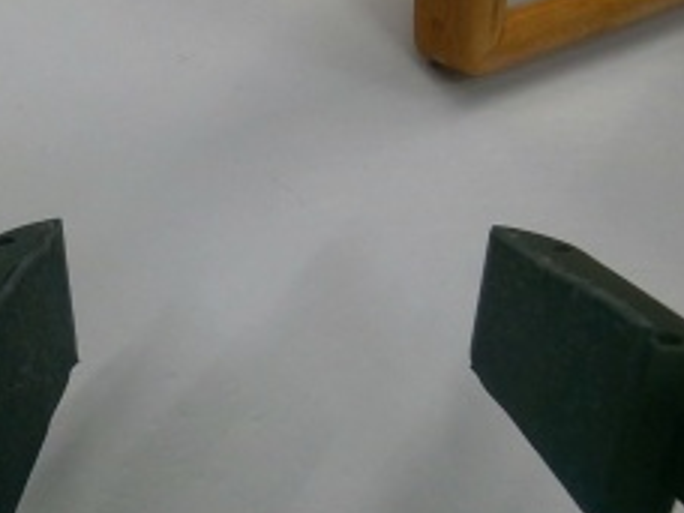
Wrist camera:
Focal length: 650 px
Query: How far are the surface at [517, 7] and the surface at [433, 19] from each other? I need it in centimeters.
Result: 2.1 centimeters.
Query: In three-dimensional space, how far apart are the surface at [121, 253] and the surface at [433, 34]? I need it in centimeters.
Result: 9.6 centimeters.
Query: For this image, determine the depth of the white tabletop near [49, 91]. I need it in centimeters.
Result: 15.3 centimeters.
